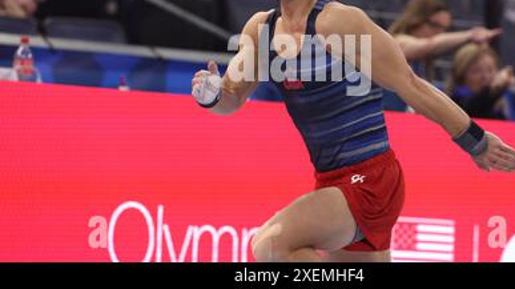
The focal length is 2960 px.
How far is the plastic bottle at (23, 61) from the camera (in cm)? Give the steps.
Endpoints: (21, 36), (33, 81)
Physical span ≈ 21.7 cm
Span in the image = √((33 − 21)² + (81 − 36)²) = 47 px
Depth = focal length × physical span / span in the image = 2960 × 21.7 / 47 = 1366.6 cm
